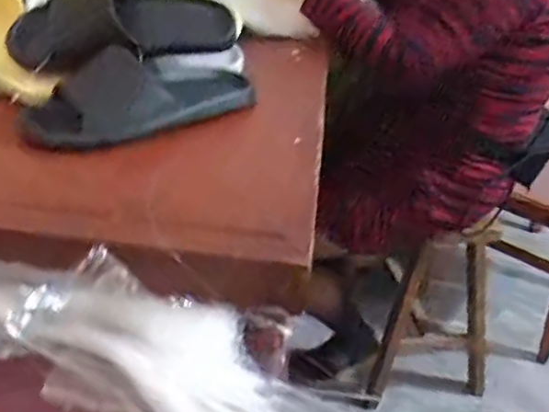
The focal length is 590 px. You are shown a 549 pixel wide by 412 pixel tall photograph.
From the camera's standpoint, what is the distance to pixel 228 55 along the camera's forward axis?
0.85 meters

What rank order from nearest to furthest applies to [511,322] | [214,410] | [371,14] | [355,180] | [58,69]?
[214,410] < [58,69] < [371,14] < [355,180] < [511,322]

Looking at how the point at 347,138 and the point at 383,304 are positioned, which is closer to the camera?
the point at 347,138

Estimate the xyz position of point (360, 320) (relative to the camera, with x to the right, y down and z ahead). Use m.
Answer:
(0.222, 0.293, 1.544)

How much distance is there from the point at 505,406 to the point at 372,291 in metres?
0.45

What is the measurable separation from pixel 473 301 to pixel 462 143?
0.45 metres

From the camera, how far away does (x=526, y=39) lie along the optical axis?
1002 mm

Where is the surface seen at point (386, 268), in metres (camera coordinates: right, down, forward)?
(0.286, 0.157, 1.525)

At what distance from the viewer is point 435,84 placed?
3.706 feet

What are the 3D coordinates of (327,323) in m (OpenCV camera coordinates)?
(0.137, 0.300, 1.543)

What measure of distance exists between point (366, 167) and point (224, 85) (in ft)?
1.98

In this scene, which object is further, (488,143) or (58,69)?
(488,143)

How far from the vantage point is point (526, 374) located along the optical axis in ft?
5.25

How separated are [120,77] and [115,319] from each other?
293 mm

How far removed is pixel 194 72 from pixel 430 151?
2.130 feet

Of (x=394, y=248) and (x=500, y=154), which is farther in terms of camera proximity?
(x=394, y=248)

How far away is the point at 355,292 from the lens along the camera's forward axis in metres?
1.54

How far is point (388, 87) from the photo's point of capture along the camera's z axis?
3.832 ft

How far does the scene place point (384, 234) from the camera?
1417mm

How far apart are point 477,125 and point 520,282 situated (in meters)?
0.83

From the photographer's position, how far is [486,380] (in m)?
1.58

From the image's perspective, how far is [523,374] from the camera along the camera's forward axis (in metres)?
1.60

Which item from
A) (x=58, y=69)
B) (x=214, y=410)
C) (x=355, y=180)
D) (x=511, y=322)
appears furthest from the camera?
(x=511, y=322)
